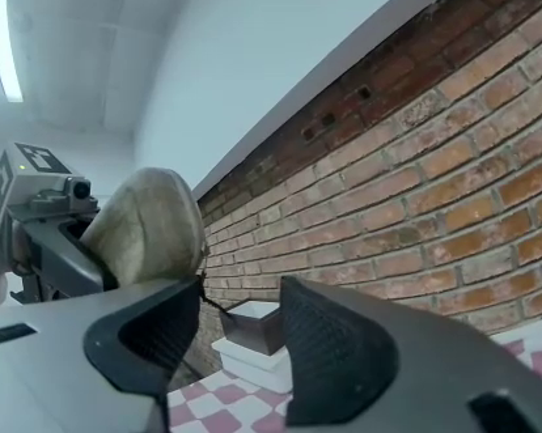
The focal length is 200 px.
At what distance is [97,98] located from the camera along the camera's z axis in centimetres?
151.5

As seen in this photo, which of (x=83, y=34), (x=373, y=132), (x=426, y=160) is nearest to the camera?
(x=426, y=160)

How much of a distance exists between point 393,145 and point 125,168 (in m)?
2.881

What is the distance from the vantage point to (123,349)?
41mm

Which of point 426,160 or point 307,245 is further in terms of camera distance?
point 307,245

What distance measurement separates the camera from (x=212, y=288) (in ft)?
3.642

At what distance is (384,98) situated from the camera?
39.3cm

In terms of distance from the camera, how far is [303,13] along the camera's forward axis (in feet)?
1.107

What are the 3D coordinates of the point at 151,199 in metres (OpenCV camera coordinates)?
(-0.069, -0.008, 0.102)

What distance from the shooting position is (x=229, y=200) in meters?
0.898

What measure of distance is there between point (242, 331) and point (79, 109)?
2.907 metres

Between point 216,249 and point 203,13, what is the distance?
1.278m

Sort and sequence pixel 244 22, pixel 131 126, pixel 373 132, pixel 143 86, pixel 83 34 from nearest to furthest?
pixel 373 132, pixel 244 22, pixel 83 34, pixel 143 86, pixel 131 126

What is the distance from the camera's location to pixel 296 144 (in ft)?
1.959

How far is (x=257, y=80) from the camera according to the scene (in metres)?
0.484

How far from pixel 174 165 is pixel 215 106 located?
0.515 m

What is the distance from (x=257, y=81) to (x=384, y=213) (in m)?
0.487

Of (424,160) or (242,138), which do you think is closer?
(424,160)

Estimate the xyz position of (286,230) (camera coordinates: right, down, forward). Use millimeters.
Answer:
(51, 49, 673)

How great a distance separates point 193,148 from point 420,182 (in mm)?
848

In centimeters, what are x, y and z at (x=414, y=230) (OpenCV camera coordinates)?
(31.5, 4.0, 40.1)

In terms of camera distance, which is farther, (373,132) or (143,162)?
(143,162)

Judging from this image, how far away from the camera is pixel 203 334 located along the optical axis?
1304mm
